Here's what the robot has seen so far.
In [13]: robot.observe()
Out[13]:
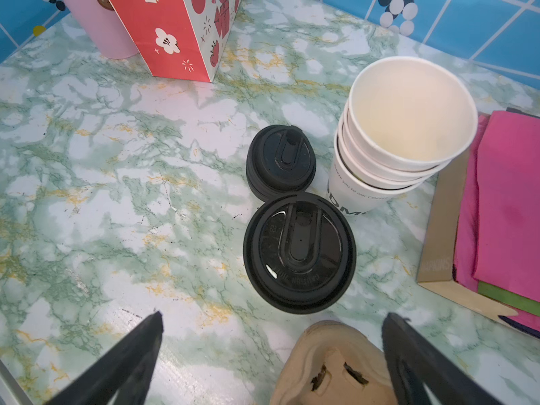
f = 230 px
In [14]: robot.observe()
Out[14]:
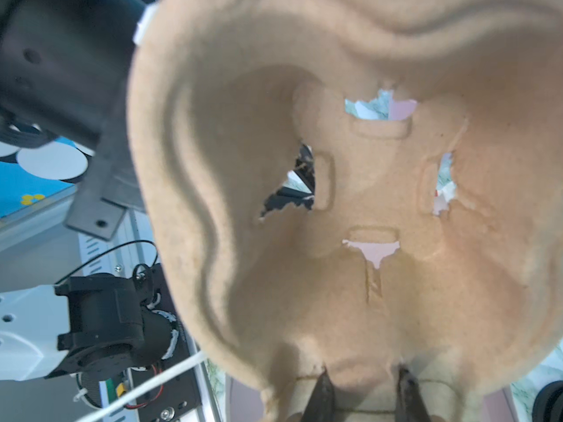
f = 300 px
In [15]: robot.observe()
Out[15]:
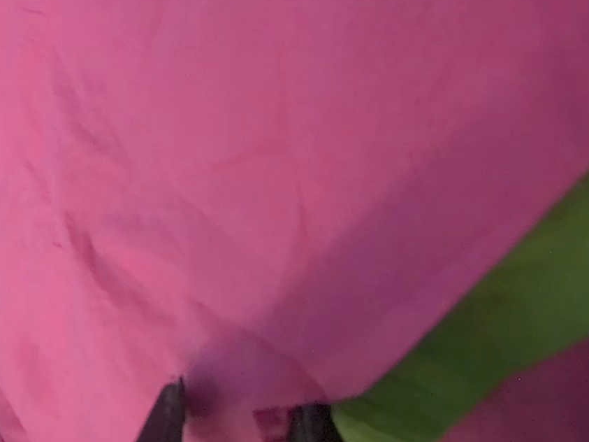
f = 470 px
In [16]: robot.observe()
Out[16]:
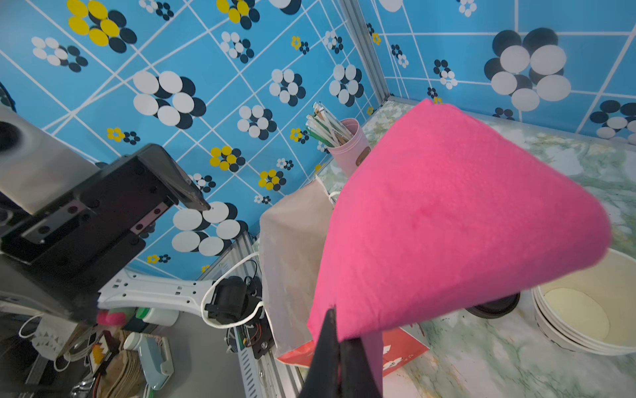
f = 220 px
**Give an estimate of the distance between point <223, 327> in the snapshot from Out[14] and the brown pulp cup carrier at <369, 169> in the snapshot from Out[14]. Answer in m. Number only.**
0.066

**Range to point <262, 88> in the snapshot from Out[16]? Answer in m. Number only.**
0.665

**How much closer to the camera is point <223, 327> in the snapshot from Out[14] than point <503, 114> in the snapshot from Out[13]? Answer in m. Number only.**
0.177

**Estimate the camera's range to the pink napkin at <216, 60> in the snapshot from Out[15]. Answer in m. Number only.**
0.080

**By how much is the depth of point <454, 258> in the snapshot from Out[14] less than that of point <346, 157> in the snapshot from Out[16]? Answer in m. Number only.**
0.487

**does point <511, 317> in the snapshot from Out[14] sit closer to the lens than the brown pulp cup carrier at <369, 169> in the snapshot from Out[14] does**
Yep

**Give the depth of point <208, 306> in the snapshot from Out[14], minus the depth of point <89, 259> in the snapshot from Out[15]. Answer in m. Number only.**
-0.027

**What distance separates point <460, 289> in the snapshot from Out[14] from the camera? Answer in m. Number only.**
0.085

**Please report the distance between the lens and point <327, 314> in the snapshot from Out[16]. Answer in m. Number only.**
0.084

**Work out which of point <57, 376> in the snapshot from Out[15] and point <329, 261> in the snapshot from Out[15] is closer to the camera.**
point <329, 261> in the snapshot from Out[15]

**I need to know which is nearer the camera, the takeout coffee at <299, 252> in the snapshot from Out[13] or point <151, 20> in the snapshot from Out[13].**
takeout coffee at <299, 252> in the snapshot from Out[13]

